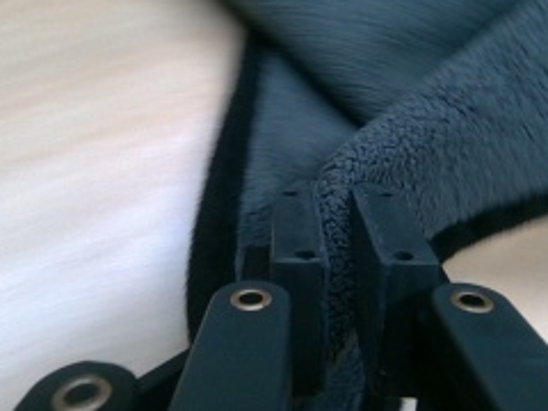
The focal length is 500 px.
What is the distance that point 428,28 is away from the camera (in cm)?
14.9

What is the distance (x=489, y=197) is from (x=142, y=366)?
0.298 ft

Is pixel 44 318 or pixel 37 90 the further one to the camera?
pixel 37 90

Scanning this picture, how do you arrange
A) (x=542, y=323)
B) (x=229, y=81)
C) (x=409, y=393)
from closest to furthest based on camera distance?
(x=409, y=393), (x=542, y=323), (x=229, y=81)

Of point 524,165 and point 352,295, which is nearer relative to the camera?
point 352,295

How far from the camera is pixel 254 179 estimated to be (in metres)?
0.117

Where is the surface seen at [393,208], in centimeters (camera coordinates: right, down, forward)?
(2.2, 0.1, 9.1)

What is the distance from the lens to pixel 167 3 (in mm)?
167

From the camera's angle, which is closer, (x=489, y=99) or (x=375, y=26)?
(x=489, y=99)

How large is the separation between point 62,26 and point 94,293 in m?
0.089

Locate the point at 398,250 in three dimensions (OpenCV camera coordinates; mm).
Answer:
(20, 7, 78)

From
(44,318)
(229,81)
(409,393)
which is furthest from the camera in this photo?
(229,81)

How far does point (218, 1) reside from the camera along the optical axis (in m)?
0.172

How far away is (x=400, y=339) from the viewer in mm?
77

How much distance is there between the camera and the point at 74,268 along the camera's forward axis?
0.116m

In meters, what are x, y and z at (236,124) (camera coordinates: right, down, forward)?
(-0.010, -0.022, 0.133)

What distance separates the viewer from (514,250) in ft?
0.436

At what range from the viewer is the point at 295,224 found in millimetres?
87

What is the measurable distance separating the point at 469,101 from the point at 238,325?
88mm

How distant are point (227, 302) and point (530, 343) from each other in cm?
4.0

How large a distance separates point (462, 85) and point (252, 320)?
90mm

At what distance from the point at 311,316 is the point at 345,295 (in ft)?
0.052

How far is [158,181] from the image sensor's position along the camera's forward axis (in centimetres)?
13.1
